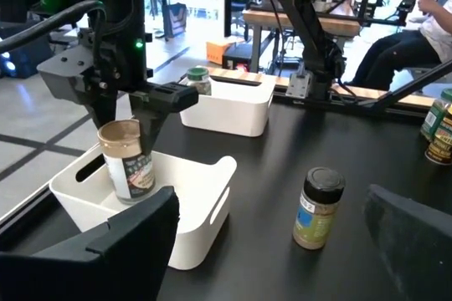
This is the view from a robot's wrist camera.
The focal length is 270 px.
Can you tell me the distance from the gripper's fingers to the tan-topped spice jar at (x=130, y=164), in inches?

Roughly 11 in

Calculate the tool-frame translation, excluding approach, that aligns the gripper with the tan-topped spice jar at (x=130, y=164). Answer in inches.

Left by 6 in; down by 3 in

